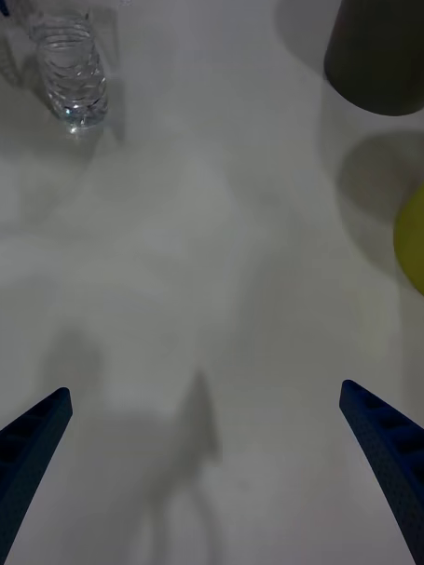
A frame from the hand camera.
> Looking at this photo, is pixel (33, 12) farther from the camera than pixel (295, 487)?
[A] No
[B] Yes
B
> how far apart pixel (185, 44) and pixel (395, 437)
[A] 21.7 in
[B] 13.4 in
A
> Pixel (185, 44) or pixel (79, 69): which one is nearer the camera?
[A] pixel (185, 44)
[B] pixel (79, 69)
B
